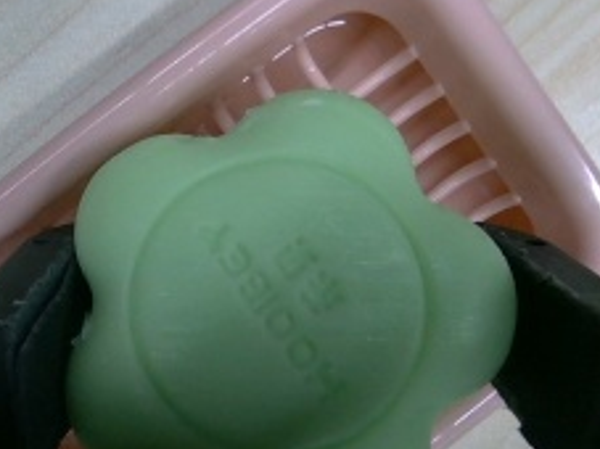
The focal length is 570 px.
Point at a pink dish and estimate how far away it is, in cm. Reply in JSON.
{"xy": [368, 22], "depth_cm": 11.4}
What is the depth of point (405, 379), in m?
0.07
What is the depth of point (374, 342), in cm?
7.0
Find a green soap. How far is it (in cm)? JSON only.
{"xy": [302, 318], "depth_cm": 7.0}
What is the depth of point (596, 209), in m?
0.10
